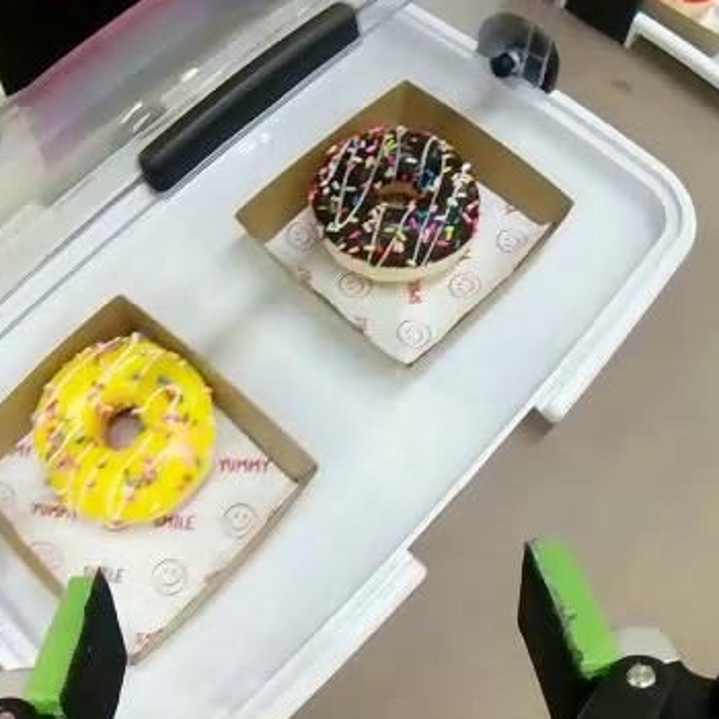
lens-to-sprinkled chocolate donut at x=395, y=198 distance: 15.3 inches
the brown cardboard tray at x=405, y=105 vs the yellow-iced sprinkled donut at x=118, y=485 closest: the yellow-iced sprinkled donut
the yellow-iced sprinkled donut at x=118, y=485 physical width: 3.5 inches
